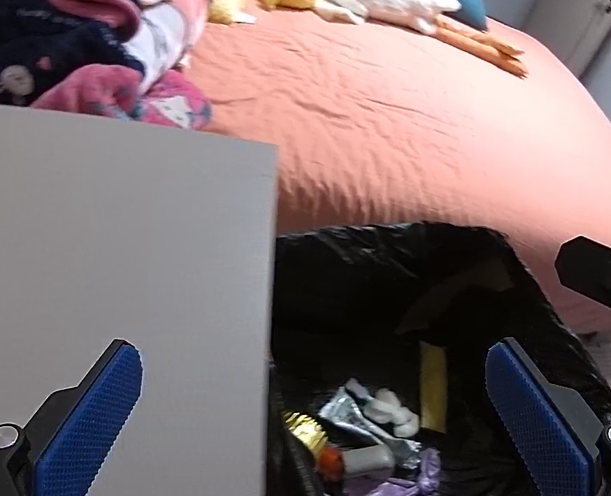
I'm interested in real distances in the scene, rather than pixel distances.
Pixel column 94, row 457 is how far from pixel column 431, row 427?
Somewhere around 54.3 cm.
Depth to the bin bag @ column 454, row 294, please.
Around 56.9 cm.
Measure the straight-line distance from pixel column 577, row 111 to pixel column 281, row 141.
Approximately 127.2 cm.
